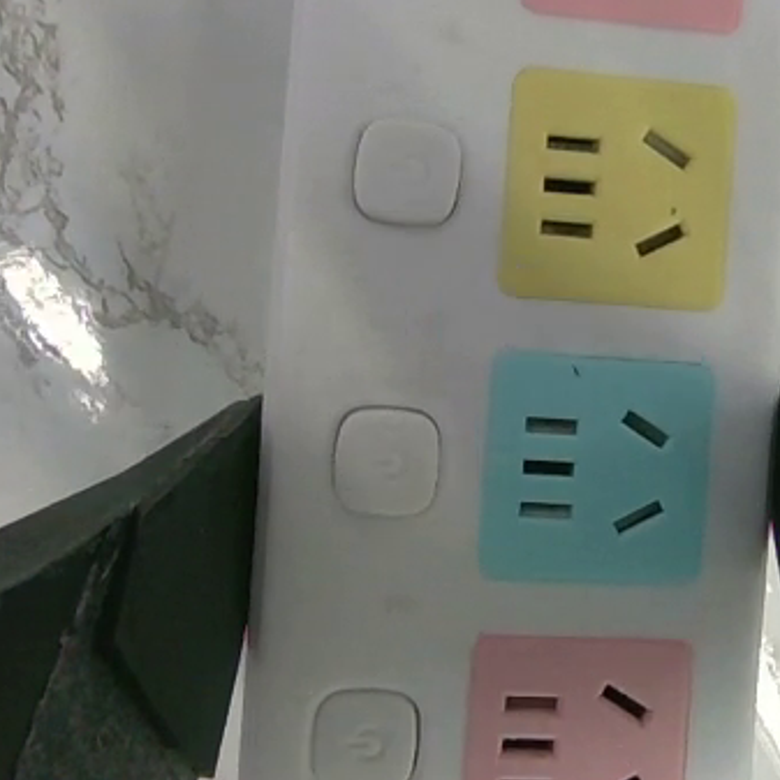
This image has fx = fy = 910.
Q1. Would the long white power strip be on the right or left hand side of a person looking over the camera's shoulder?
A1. right

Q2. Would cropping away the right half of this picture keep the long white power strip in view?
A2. no

